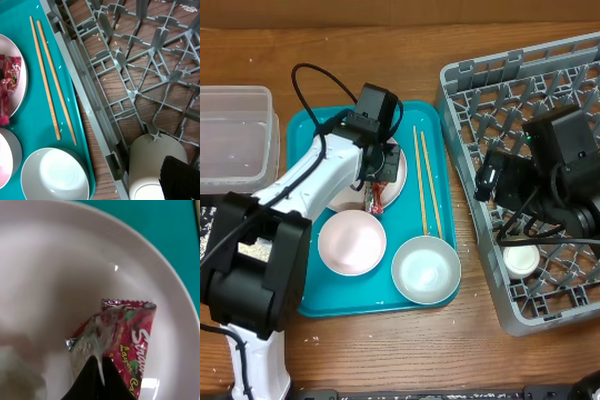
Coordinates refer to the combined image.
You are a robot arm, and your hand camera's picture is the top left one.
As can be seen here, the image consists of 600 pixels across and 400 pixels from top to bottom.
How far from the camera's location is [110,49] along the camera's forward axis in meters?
0.300

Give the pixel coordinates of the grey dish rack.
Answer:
(164, 66)

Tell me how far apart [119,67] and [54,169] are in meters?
0.214

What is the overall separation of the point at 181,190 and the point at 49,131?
0.279 meters

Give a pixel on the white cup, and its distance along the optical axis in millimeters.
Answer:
(156, 161), 203 millimeters

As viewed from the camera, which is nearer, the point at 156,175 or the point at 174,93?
the point at 156,175

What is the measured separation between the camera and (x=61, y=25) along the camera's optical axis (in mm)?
233

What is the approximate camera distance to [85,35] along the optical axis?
298 mm

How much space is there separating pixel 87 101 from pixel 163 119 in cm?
13.8

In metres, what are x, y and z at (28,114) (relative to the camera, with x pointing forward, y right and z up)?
(0.338, -0.140, -0.028)

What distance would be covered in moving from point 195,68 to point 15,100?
30.6cm

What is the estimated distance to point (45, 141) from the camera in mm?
332

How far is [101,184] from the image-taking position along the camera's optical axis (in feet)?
1.025

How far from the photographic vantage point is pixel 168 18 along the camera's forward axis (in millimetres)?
256

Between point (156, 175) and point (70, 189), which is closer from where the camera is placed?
point (156, 175)

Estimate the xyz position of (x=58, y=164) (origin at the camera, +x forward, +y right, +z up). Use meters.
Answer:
(0.320, -0.075, -0.117)

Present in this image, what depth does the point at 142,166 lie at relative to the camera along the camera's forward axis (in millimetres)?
206

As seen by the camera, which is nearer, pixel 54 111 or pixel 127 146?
pixel 127 146

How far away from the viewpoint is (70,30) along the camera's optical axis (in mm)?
291
